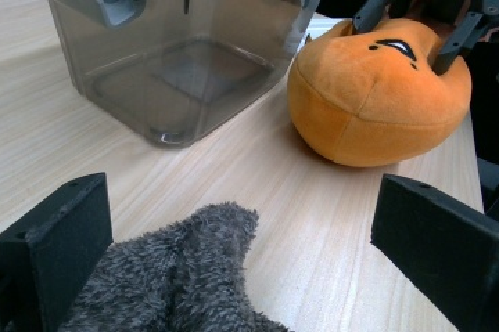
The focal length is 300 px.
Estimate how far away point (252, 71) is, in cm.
24.7
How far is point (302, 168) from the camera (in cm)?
23.8
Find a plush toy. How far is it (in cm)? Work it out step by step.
Position in the image: (374, 97)
Edge pixels: (289, 95), (470, 90)
Span in pixels = sqrt((470 - 289)^2 + (95 - 90)^2) = 181 px
Real span ≈ 12.2 cm
Depth = focal length * real span / span in pixels = 300 * 12.2 / 181 = 20.2 cm
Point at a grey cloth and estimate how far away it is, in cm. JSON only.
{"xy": [180, 277], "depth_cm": 13.1}
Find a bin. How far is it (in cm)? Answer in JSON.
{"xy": [178, 62], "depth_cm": 17.4}
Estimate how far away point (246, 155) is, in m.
0.237
